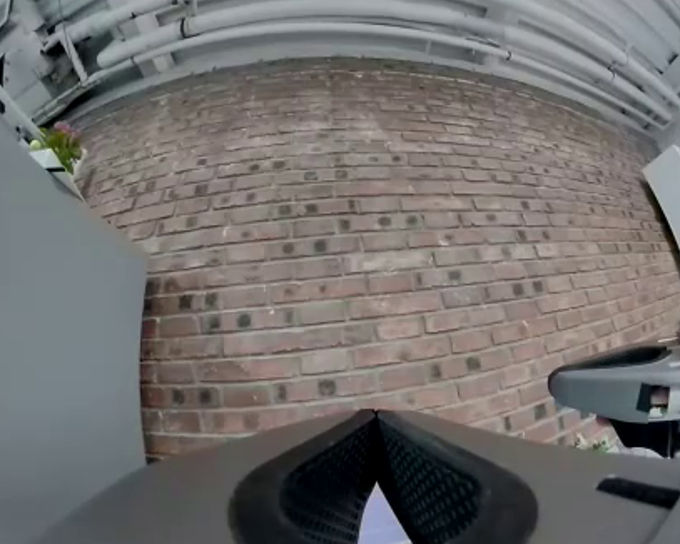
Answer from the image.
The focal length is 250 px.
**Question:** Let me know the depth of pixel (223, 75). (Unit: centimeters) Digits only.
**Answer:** 100.2

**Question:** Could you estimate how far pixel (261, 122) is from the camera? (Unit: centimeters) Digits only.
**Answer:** 85.5

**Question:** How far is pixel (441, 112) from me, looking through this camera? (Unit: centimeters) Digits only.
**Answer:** 88.8

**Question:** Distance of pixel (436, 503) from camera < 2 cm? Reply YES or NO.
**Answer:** NO

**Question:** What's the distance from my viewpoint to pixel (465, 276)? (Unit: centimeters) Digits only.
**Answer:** 63.6

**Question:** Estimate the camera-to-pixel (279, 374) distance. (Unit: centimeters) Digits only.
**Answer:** 55.8

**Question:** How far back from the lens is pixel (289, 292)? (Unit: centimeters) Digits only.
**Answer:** 62.8

